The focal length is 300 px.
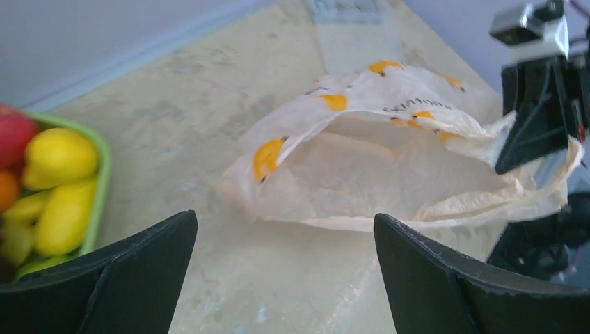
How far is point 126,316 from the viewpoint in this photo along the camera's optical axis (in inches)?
3.45

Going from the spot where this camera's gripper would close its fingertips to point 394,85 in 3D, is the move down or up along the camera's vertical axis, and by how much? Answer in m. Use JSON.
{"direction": "up", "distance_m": 0.120}

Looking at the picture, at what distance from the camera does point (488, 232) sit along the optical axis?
1.980 ft

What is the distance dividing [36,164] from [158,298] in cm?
35.2

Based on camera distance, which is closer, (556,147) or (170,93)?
(556,147)

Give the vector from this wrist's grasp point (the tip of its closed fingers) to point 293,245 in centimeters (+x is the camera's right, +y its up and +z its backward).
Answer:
(-0.2, -10.1, -34.3)

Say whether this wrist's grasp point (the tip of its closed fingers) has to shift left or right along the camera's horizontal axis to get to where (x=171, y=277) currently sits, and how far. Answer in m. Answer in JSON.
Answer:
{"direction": "left", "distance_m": 0.043}

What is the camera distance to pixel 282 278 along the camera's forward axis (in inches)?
18.43

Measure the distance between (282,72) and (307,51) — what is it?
0.276 feet

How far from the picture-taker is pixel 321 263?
1.619ft

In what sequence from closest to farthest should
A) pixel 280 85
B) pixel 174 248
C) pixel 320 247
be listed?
pixel 174 248, pixel 320 247, pixel 280 85

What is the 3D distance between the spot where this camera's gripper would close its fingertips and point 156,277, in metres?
0.06

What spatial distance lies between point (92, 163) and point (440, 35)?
2.757 ft

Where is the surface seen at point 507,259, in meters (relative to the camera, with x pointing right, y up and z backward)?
(0.416, -0.179, -0.592)

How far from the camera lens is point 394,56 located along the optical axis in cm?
70.5

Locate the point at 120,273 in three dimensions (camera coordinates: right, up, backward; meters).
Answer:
(-0.051, -0.029, -0.083)

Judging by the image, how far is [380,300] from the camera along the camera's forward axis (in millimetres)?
498

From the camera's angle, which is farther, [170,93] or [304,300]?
[170,93]

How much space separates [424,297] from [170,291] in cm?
9.4

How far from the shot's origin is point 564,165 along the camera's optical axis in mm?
315

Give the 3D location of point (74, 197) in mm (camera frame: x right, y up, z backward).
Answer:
(-288, -36, -378)

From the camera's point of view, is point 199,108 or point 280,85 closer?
point 199,108

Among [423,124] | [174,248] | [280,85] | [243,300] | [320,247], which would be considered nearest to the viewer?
[174,248]

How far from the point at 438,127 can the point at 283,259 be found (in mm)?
304

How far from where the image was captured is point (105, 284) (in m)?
0.08

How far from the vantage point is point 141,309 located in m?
0.10

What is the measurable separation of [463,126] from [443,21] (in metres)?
0.61
